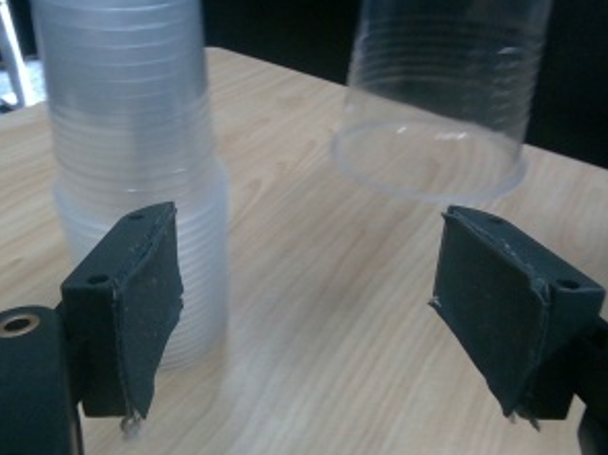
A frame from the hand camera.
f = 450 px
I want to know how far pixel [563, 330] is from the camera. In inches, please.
It's 3.0 inches away.
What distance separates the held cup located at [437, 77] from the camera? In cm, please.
I'd estimate 13.4 centimeters.
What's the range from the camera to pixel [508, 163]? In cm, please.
15.6 centimeters, roughly.
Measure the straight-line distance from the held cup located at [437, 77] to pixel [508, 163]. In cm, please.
My estimate is 4.3 centimeters.
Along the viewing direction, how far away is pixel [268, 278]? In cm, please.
The camera is 27.4 centimeters from pixel [268, 278].
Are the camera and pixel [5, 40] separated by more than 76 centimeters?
Yes
